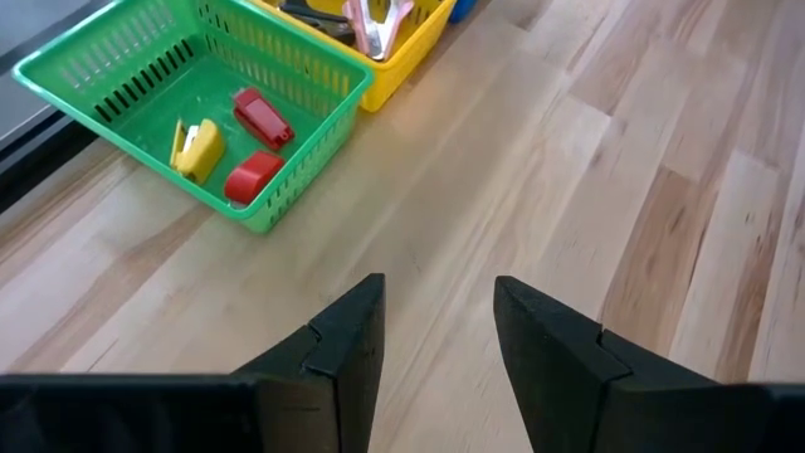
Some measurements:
Q: Should the gripper move right or left so that it ends up closer to the green basket at pixel [152, 64]?
A: Left.
Q: How far should the green basket at pixel [152, 64] move left/right, up/down and forward/back, in the camera's frame, to reach where the yellow stapler at pixel [196, 152] is?
A: 4.2cm right, 6.2cm down, 2.5cm back.
